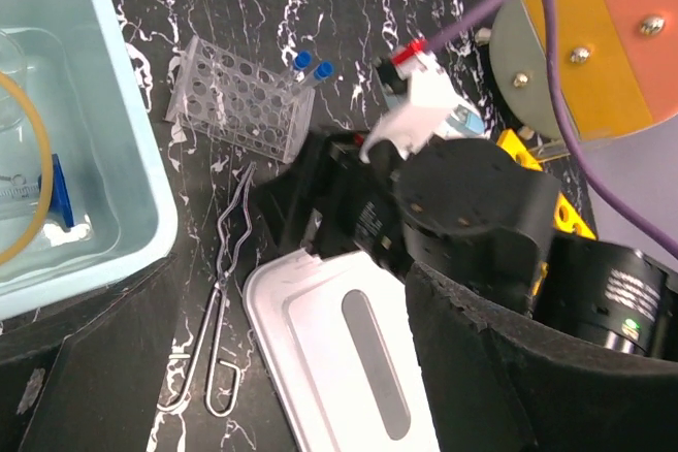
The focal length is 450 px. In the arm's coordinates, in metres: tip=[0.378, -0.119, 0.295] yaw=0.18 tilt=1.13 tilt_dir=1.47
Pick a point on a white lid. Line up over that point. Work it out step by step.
White lid: at (325, 307)
Where the gripper would land: (137, 277)
Error right in the image ≈ 0.185 m
Error up in the image ≈ -0.029 m
Image right, in the arm's axes = (cos(yaw), sin(yaw)) = (cos(0.18), sin(0.18)) = (0.984, 0.179)
Image up, in the arm's axes = (-sin(yaw), cos(yaw)) = (-0.179, 0.984)
Move = error right × image right + error up × image up = 0.185 × (0.984, 0.179) + (-0.029) × (-0.179, 0.984) = (0.187, 0.005) m
Target = tip + move = (0.378, -0.119) + (0.187, 0.005) = (0.565, -0.114) m
Distance to move = √(0.187² + 0.005²) = 0.187 m
Lined up already (within 0.02 m)? 0.187 ≥ 0.02, so no
